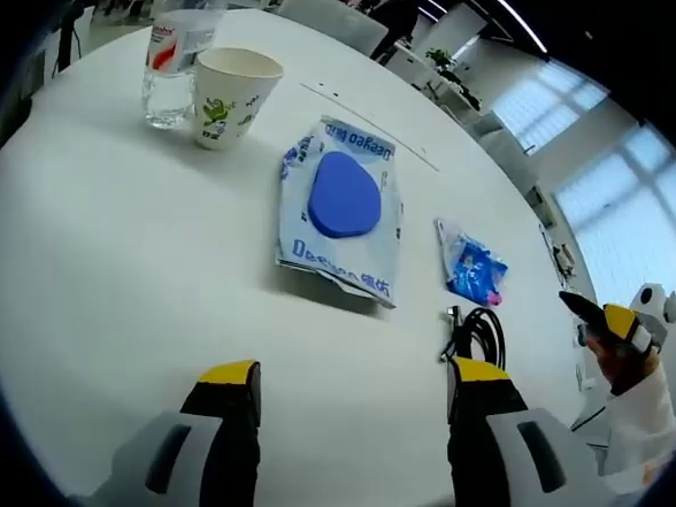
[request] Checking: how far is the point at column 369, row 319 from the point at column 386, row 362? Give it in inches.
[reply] approx 1.5 in
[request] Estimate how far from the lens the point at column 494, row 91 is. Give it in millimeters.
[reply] The depth is 2954 mm.
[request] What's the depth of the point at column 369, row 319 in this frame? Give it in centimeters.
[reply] It's about 19.0 cm away.
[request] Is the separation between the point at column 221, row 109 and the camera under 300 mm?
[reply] yep
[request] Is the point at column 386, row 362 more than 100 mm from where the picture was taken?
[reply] yep
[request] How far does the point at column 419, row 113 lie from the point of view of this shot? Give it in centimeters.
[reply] Maybe 56.3 cm.
